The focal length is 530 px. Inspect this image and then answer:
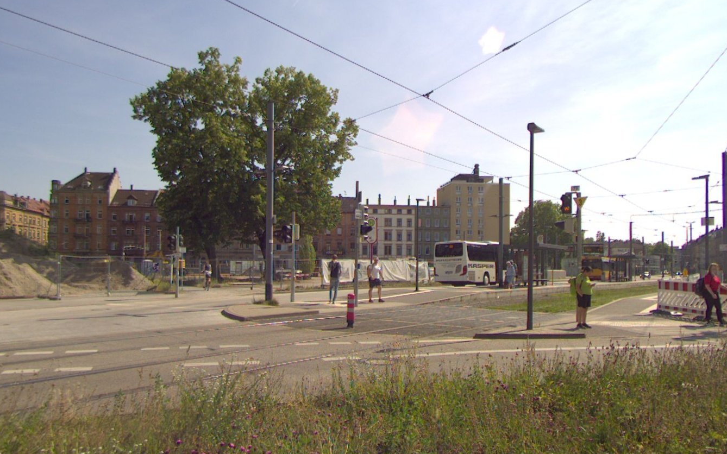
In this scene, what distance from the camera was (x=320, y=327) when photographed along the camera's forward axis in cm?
1200

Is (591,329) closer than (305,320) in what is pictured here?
Yes

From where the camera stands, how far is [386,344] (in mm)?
9836

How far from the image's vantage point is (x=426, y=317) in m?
15.0

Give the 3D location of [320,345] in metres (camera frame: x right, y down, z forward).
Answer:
(-0.79, 2.09, 9.71)

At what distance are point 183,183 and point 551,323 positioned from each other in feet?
137

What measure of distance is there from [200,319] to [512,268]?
23.1 m

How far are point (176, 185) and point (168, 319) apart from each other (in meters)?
39.8

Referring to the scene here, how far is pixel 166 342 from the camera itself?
9.62 m

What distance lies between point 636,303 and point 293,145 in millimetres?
35946

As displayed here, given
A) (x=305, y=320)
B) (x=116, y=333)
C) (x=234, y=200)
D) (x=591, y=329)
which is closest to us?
(x=116, y=333)

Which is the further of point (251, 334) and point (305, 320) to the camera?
point (305, 320)

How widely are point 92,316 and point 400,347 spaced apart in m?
9.66

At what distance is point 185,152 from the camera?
45381 millimetres

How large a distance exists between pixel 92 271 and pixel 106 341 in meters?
30.1

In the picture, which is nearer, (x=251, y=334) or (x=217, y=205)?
(x=251, y=334)

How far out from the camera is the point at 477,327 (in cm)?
1205

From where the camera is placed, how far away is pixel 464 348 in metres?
9.36

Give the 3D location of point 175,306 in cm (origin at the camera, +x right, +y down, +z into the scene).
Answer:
(-654, 264, 1814)

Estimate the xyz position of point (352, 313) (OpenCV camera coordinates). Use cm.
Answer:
(-34, 250, 1602)

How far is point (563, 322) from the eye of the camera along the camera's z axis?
1374cm

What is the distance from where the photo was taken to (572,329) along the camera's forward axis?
1223 centimetres

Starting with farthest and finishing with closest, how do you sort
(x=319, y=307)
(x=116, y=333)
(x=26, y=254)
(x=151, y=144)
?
(x=151, y=144) > (x=26, y=254) > (x=319, y=307) > (x=116, y=333)
